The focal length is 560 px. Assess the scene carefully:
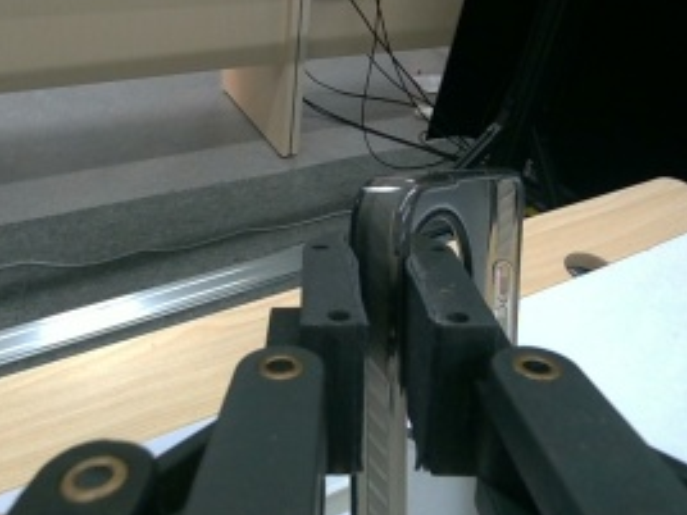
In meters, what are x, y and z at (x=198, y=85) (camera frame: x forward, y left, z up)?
(2.206, 0.585, 0.694)

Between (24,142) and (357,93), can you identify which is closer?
(24,142)

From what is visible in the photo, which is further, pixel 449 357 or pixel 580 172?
pixel 580 172

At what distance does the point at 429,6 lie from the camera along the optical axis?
1677 mm

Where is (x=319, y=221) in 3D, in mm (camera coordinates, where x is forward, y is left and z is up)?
(1618, 72, 105)

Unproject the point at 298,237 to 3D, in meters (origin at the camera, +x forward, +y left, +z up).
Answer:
(1.554, 0.126, 0.058)

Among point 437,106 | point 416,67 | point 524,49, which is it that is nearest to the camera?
point 524,49

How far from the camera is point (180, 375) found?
389 mm

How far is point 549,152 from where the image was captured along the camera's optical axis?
1507 mm

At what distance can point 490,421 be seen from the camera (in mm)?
74

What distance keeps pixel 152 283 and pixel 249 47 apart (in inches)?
28.42

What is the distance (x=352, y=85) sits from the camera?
91.35 inches

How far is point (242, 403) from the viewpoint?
0.065 metres

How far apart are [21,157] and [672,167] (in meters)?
1.812

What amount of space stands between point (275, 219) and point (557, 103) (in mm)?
820

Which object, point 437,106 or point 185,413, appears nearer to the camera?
point 185,413

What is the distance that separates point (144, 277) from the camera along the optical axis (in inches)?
54.20

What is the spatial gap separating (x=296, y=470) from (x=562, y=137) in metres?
1.559

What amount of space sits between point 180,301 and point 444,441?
130.2 cm

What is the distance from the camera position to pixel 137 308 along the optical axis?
1284 mm

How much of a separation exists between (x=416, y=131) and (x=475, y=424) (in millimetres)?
2059

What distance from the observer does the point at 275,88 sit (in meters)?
1.747

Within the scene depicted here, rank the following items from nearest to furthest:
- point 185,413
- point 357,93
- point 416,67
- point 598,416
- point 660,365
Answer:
point 598,416 → point 185,413 → point 660,365 → point 416,67 → point 357,93
